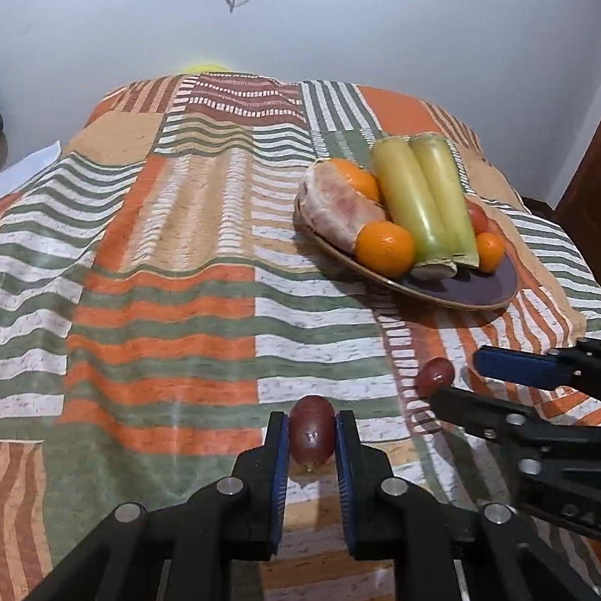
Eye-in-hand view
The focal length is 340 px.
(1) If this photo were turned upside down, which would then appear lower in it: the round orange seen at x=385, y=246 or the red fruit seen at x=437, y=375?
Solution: The round orange.
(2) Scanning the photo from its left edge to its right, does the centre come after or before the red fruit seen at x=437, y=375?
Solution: Before.
